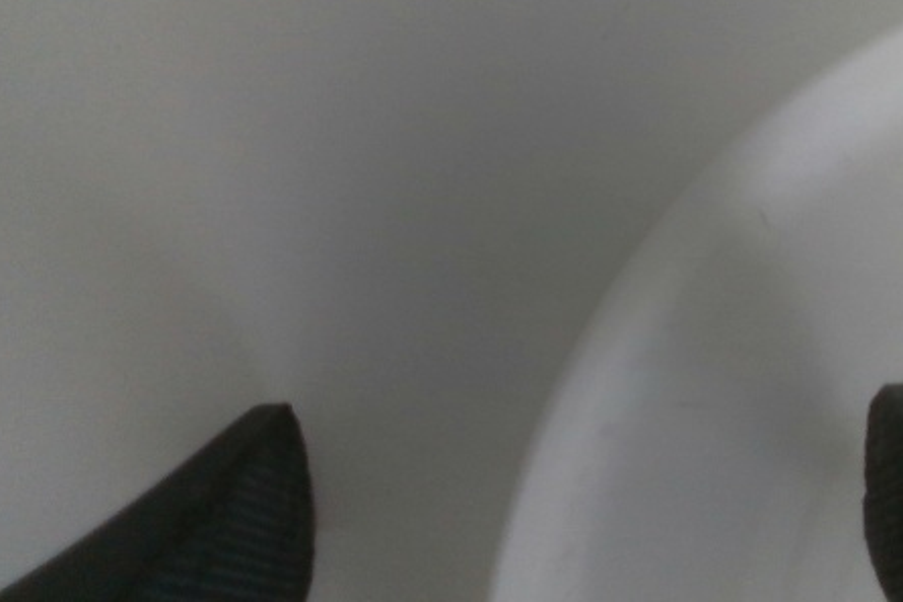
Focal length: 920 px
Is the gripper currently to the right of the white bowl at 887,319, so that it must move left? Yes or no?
no
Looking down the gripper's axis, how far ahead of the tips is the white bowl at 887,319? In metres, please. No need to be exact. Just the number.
0.03
